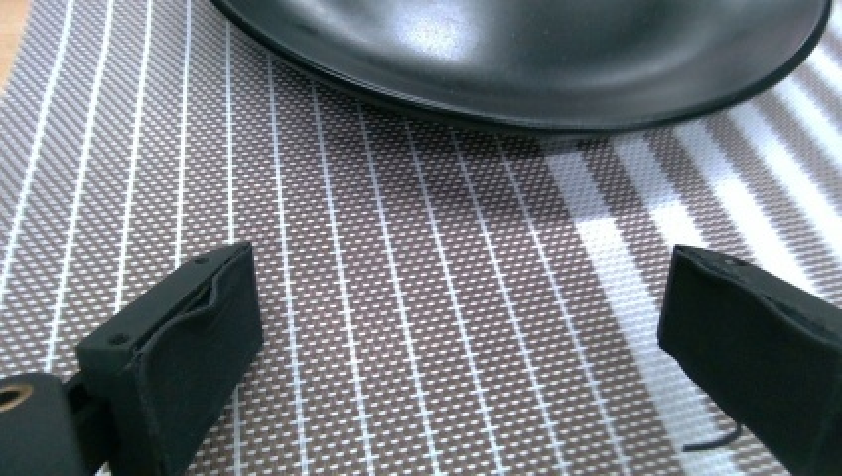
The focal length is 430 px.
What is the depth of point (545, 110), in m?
0.110
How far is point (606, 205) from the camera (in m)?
0.120
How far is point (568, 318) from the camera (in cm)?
10.4
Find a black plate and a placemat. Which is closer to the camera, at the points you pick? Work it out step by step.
Black plate: pixel (562, 66), depth ≈ 13.9 cm
Placemat: pixel (463, 246), depth ≈ 11.1 cm
Depths: 11.1 < 13.9
Closer: placemat
